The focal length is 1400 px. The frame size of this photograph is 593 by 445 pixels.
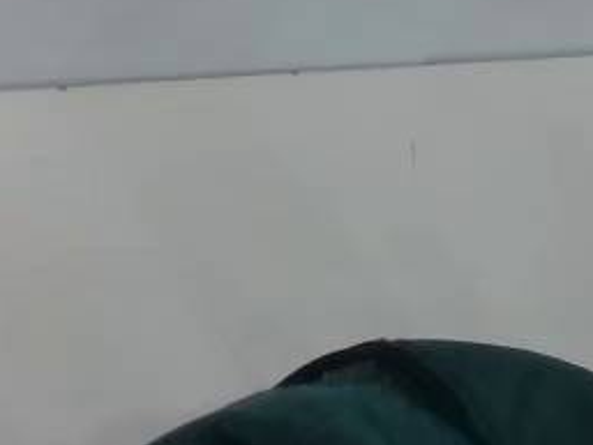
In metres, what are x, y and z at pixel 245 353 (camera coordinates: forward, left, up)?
(0.478, 0.017, -0.045)

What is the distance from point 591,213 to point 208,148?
0.785 ft

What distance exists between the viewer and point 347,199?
1.884 feet

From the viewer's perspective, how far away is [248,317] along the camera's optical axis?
1.612 feet

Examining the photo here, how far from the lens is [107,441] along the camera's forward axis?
1.365ft

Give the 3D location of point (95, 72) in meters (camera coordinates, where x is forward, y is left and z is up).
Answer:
(0.512, 0.073, 0.054)

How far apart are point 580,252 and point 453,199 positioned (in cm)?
8.0

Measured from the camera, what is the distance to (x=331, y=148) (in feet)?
1.937

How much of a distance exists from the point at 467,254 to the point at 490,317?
1.28 inches

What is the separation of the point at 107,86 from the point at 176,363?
124mm

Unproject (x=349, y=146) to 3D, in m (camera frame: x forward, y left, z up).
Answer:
(0.600, -0.023, 0.033)

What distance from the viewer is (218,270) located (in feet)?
1.629

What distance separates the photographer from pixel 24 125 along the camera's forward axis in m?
0.484

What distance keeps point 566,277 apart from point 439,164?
0.078 meters

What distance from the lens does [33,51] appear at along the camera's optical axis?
0.477m

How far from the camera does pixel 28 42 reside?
471 millimetres

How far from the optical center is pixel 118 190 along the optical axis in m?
0.493
